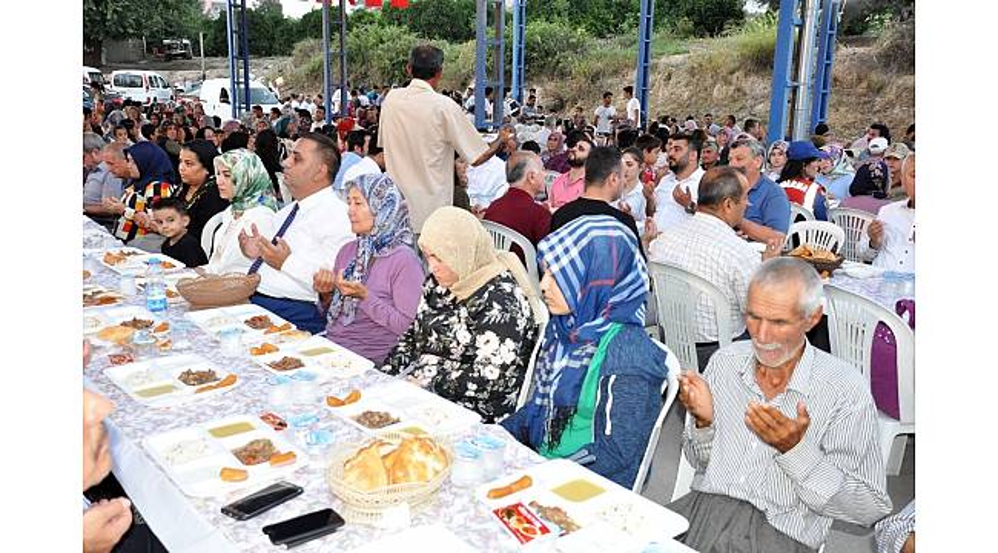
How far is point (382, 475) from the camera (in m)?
1.750
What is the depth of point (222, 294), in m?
3.486
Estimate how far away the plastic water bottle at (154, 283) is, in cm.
349.0
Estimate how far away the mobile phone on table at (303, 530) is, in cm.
169.1
